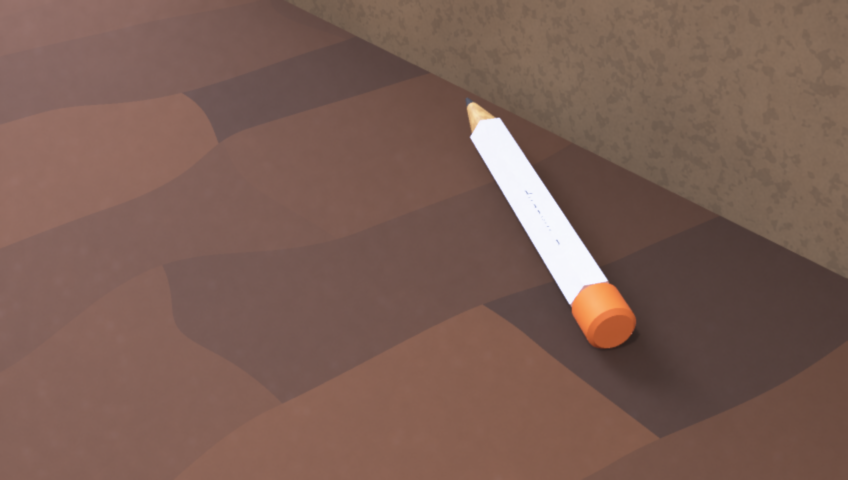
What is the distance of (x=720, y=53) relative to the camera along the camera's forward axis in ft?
0.727

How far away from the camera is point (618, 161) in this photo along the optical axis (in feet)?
0.851

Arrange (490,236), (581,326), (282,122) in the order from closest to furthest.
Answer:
1. (581,326)
2. (490,236)
3. (282,122)

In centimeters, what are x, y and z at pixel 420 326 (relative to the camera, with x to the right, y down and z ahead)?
(-0.1, 1.8, 20.9)

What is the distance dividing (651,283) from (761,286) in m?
0.024

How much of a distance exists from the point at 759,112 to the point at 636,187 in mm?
40

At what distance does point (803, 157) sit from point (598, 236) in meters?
0.049

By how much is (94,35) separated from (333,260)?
15.4cm

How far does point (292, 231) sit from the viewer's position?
237mm

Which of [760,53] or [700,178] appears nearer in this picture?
[760,53]

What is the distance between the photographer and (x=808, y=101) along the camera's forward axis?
0.210 meters

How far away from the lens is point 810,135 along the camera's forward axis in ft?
0.698

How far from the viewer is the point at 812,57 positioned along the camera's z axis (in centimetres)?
20.5

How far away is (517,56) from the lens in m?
0.272

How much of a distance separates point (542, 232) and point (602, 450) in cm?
5.8

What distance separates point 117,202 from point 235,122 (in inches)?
1.84

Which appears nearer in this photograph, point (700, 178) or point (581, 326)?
point (581, 326)

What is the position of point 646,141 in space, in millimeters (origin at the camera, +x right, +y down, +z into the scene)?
(56, -25, 249)

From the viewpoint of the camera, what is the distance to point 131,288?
221 millimetres

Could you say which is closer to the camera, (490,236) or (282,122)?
(490,236)

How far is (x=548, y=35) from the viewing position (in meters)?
0.260

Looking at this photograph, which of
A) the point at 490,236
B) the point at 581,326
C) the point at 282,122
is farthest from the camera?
the point at 282,122

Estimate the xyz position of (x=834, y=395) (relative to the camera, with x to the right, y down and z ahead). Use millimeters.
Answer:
(80, 30, 191)
